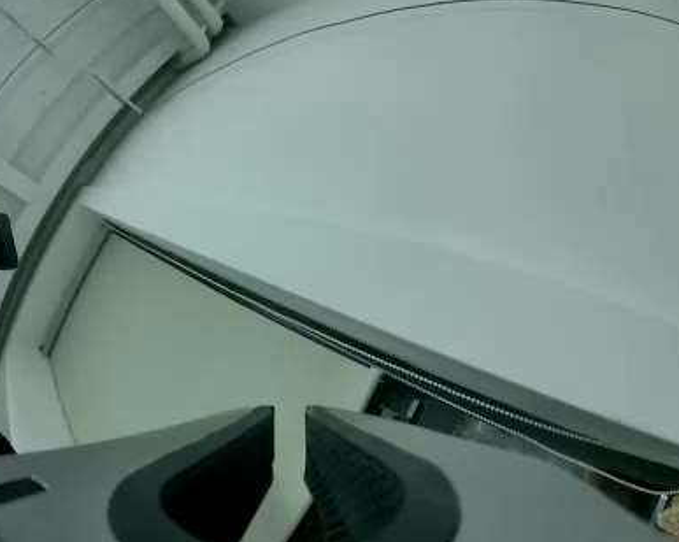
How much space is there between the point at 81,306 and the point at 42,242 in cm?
40.4

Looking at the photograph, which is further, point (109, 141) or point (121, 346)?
point (109, 141)

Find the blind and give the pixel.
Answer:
(195, 365)

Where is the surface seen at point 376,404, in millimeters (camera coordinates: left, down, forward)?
(-69, 230, 439)

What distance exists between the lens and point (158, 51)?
100.1 centimetres

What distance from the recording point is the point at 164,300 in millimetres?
670

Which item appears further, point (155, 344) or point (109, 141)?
point (109, 141)

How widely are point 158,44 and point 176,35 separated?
118 mm

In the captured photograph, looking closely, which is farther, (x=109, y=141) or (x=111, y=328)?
(x=109, y=141)

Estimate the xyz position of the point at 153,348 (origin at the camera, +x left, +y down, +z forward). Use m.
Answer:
(0.509, 0.221, 0.607)

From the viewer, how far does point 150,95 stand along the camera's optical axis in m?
1.144

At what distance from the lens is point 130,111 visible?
1056mm

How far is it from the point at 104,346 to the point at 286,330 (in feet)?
2.333

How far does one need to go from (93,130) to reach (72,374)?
1.177 meters

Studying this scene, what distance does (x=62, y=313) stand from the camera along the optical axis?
32.57 inches

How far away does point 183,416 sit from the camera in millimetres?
501

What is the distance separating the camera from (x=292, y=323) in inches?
20.92

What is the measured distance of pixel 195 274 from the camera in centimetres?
66.5
